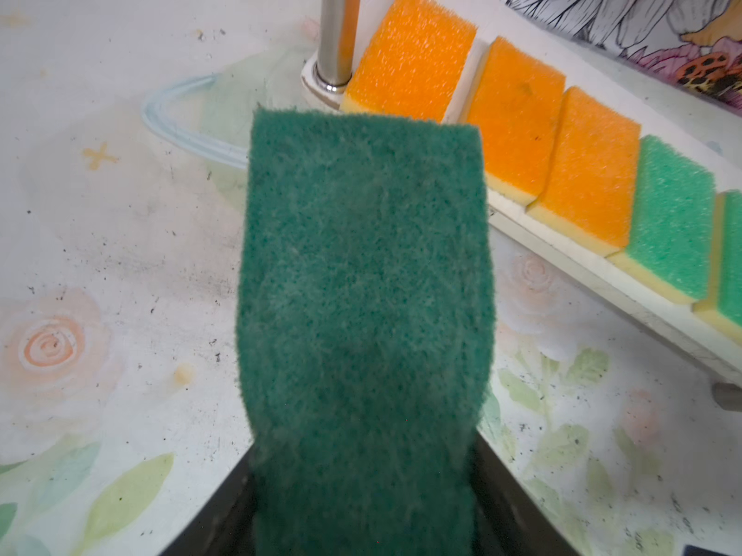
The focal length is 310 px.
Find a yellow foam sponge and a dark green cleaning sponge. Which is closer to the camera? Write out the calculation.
Yellow foam sponge: at (404, 79), depth ≈ 21.7 cm
Dark green cleaning sponge: at (364, 325), depth ≈ 8.2 cm
Depths: 8.2 < 21.7
Closer: dark green cleaning sponge
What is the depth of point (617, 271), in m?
0.240
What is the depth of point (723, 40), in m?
0.416
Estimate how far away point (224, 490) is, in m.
0.069
